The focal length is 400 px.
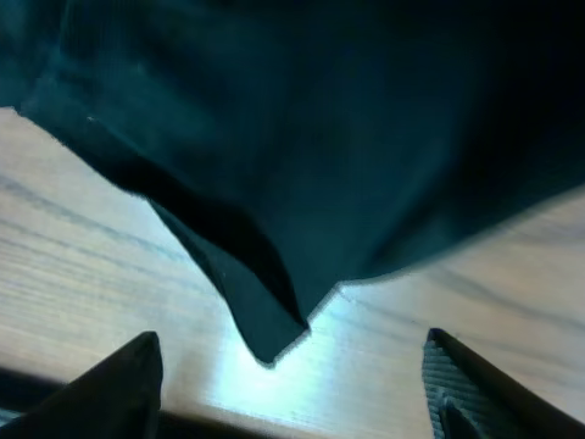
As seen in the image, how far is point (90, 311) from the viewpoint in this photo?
0.621 ft

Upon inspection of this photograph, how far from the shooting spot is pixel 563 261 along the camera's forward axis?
0.450 ft

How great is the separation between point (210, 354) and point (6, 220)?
0.108 meters

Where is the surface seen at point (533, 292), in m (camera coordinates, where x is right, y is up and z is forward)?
(0.089, -0.027, 0.146)

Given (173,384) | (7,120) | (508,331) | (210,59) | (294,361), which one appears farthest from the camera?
(173,384)

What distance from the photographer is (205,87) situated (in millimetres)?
108

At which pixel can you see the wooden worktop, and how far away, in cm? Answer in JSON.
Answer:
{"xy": [538, 281], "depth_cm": 14.3}

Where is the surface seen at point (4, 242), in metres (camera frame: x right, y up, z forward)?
(-0.126, -0.010, 0.171)

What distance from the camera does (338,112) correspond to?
4.38 inches

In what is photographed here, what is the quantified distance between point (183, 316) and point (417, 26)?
0.489ft

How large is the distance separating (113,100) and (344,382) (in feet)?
0.522

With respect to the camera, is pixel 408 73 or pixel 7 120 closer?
pixel 408 73

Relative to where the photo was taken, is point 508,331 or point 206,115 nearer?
point 206,115

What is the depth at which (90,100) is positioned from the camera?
4.17 inches

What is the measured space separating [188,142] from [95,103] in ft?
0.087

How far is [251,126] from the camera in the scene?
0.115 meters

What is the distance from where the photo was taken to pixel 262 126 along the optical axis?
115 millimetres

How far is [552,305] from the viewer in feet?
0.488
